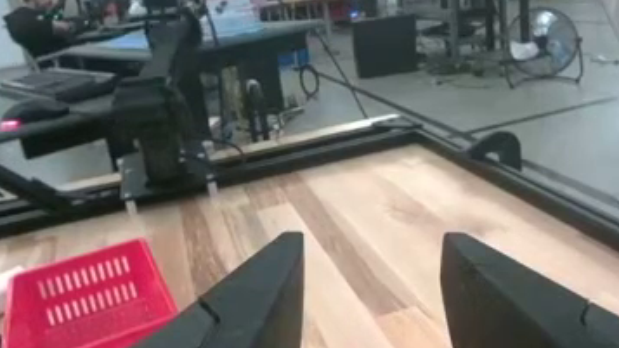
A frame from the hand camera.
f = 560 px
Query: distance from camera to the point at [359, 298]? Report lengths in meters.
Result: 0.484 meters.
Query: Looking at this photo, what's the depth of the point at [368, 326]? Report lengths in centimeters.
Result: 44.6 centimeters.
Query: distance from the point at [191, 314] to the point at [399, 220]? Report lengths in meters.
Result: 0.552 meters.
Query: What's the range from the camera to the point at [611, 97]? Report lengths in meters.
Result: 3.645 meters.
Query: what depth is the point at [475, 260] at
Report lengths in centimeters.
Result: 9.1 centimeters.
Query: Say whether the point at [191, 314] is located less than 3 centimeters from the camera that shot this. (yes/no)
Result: No.
